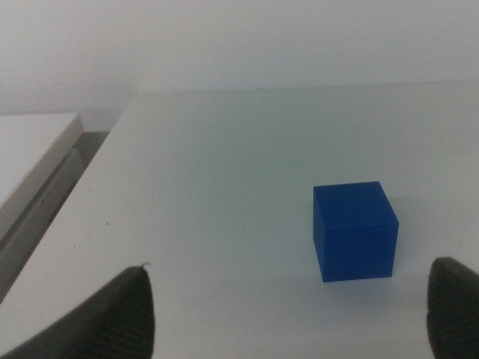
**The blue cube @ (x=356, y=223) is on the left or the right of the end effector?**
Right.

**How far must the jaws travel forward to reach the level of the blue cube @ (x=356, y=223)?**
Approximately 0.163m.

